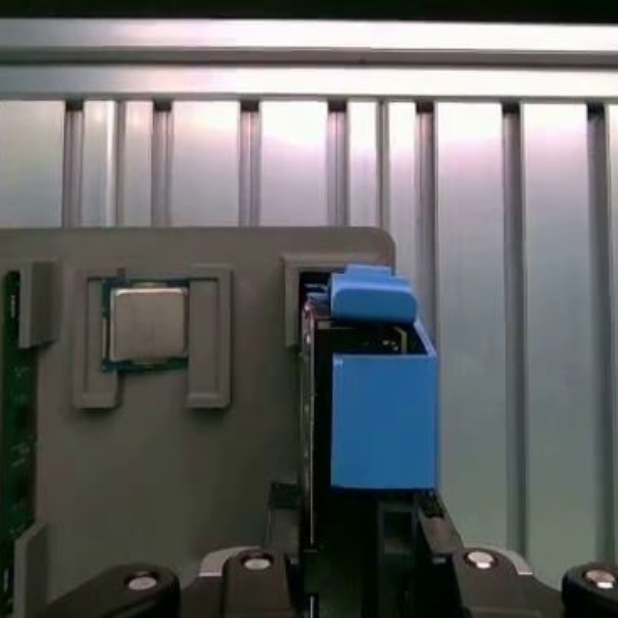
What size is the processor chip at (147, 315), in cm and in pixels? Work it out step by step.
Real size ≈ 3.3 cm
Opposite edges: (147, 284), (147, 363)
Apparent size = 363 - 284 = 79 px
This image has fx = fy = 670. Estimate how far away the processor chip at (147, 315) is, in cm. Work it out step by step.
Depth = focal length · real size / apparent size = 670 · 3.3 / 79 = 28.0 cm
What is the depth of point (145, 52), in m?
0.299
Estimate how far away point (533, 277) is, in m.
0.299
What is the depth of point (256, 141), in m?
0.301
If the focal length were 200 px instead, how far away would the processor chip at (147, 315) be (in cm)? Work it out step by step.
Depth = focal length · real size / apparent size = 200 · 3.3 / 79 = 8.4 cm
